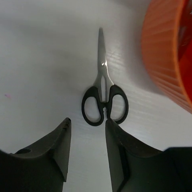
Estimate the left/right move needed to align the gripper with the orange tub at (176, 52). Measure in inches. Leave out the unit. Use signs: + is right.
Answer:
2.2
